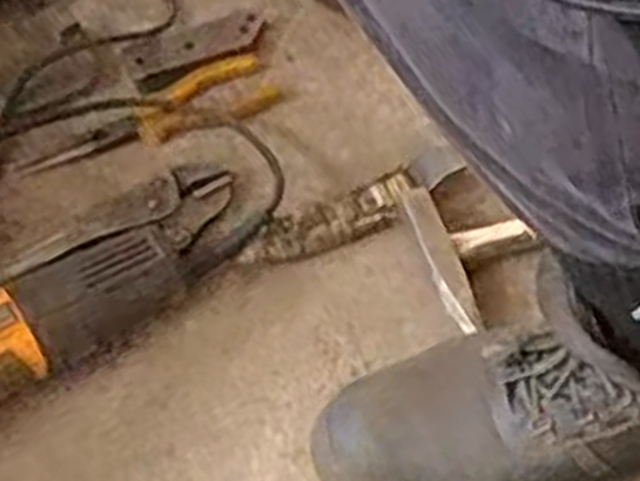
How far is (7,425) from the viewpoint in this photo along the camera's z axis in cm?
66.3

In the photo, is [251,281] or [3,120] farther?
[3,120]

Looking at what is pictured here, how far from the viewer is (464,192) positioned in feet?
2.485

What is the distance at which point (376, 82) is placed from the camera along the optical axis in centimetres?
83.8

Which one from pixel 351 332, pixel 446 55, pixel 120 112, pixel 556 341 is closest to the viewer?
pixel 446 55

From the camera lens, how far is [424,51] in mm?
359

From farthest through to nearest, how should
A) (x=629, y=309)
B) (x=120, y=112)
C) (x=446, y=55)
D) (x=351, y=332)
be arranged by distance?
(x=120, y=112)
(x=351, y=332)
(x=629, y=309)
(x=446, y=55)

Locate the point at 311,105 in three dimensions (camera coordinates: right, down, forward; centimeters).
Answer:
(-0.5, -10.6, 82.4)

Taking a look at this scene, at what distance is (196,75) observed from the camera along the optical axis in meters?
0.824

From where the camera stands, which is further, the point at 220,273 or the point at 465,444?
the point at 220,273

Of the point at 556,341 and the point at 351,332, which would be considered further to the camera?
the point at 351,332

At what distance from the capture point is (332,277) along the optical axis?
2.379ft

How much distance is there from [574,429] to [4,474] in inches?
13.43

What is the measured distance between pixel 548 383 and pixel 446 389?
0.064 m

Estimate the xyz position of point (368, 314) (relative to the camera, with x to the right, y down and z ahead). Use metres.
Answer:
(0.033, 0.050, 0.700)

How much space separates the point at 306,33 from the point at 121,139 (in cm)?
18.2

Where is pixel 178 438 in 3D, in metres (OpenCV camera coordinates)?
(-0.086, 0.122, 0.649)

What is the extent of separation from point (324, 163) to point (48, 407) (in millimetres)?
265

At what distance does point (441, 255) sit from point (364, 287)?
0.195 feet

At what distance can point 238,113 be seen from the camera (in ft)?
2.663

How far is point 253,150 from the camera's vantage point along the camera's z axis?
2.572 feet

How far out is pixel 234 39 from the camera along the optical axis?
33.18 inches

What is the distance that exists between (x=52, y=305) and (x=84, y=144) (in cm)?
17.8
